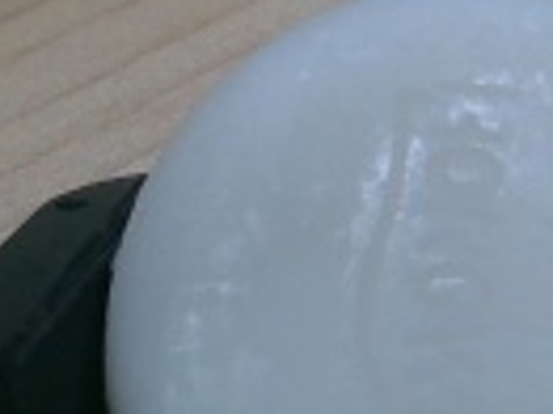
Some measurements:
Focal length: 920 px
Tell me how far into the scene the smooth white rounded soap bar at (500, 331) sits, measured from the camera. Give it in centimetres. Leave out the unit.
6.6
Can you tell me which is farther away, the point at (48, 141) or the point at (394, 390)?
point at (48, 141)
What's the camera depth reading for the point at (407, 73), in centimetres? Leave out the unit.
7.3
